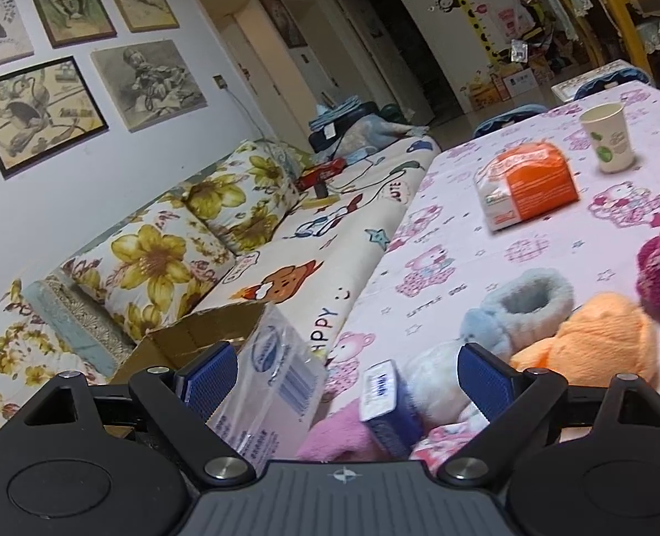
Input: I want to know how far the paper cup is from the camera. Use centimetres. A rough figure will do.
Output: approx. 40 cm
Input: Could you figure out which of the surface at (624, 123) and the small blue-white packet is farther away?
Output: the surface at (624, 123)
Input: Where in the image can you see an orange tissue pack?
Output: (529, 186)
